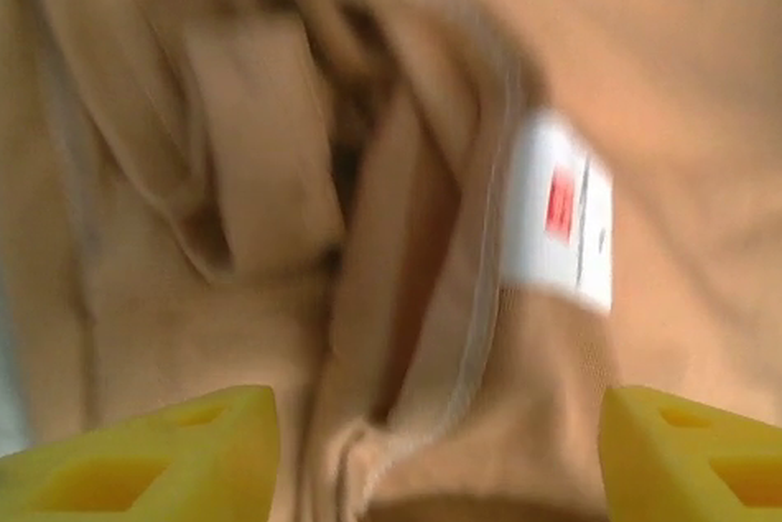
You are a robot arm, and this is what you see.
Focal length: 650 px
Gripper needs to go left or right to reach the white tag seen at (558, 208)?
right
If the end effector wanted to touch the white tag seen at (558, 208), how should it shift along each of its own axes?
right by 1.9 cm; up by 2.2 cm; forward by 2.4 cm
